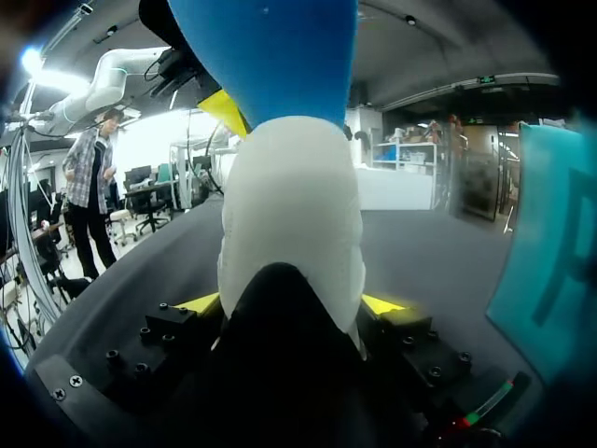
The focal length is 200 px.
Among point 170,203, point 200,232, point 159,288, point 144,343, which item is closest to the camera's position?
point 144,343

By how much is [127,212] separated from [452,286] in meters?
3.44

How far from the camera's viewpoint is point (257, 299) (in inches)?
2.60

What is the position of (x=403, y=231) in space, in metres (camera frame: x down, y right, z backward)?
(0.008, 0.192, -0.301)

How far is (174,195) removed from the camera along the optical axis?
1.99 meters

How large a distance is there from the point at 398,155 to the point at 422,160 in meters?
0.74

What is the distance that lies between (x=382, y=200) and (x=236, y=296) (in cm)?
45.4

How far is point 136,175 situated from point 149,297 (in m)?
2.83

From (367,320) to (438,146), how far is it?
3682 millimetres

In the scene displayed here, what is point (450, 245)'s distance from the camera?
23.4 cm

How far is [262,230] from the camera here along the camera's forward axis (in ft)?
0.23

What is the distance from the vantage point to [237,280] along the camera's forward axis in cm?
7.4

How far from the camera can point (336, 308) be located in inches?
2.96

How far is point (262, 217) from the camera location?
70 millimetres

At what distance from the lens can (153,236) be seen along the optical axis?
29.5cm

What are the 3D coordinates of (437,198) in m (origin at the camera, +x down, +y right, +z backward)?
(-0.490, 2.551, -2.728)

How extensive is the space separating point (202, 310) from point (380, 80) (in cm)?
479.0

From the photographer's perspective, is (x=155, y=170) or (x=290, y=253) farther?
(x=155, y=170)

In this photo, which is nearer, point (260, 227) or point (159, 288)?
point (260, 227)

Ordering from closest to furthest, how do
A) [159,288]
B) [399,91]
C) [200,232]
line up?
[159,288]
[200,232]
[399,91]

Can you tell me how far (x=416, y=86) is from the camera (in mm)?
2619

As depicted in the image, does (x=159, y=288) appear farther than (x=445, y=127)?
No

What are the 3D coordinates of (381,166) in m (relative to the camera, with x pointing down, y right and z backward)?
(-1.508, 2.271, -4.446)
